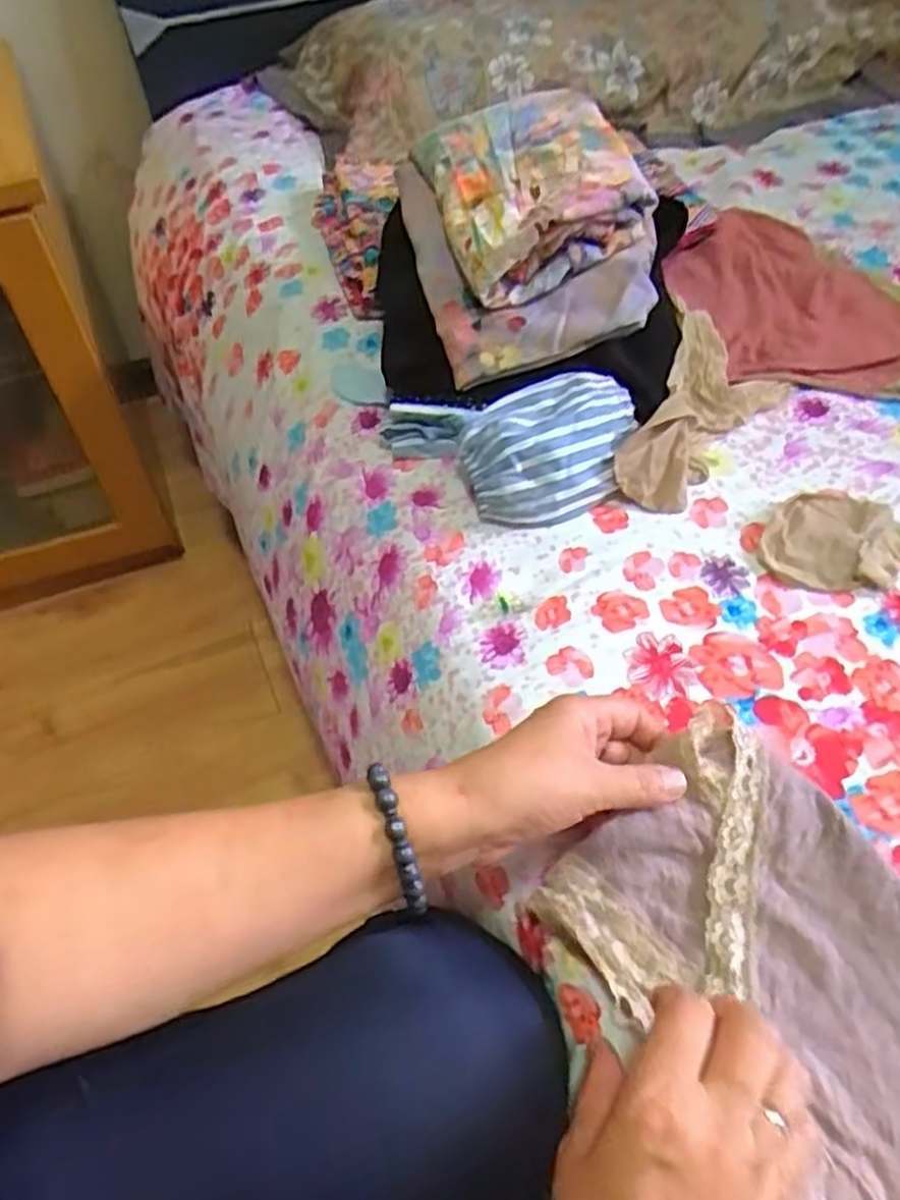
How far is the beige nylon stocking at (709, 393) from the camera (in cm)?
60.4
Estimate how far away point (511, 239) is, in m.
0.558
